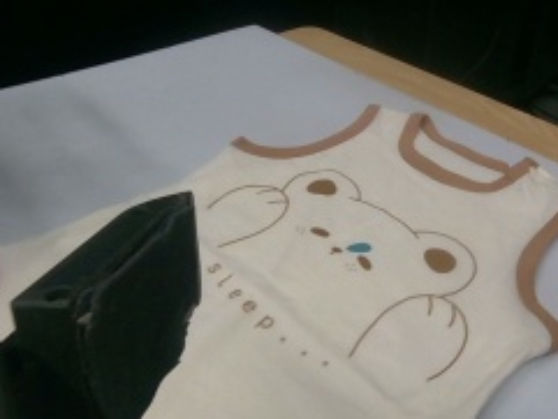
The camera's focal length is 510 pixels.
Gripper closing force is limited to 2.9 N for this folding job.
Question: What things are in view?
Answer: Sleeveless baby garment, table, dark gripper part

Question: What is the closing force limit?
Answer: 2.9 N

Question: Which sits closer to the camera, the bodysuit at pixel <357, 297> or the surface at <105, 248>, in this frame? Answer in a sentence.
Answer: The surface at <105, 248> sits closer.

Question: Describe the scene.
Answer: A cream sleeveless garment with brown trim lies spread out on a pale grey surface with a wooden edge behind it. Its front shows a line-drawn bear and the word "sleep". A dark gripper part sticks in at the lower left, and the background is dark.

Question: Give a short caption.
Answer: Robot gripper over a bear-print garment

